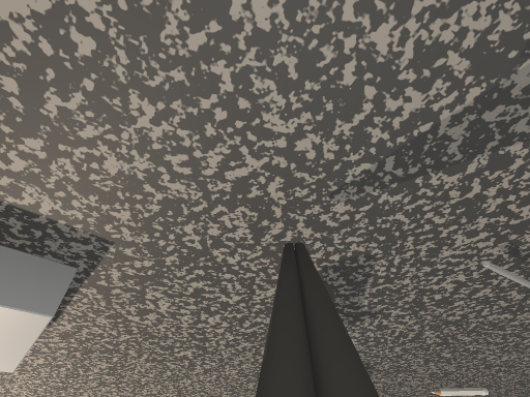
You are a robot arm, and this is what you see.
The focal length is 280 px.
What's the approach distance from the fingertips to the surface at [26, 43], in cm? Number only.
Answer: 1.7
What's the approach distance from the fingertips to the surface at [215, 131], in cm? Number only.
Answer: 1.7
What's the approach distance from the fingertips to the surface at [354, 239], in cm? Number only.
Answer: 1.7
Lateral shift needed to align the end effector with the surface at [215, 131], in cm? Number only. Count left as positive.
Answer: 3.3
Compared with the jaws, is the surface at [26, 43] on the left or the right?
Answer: left
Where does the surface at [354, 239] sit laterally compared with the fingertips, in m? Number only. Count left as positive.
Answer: -0.039
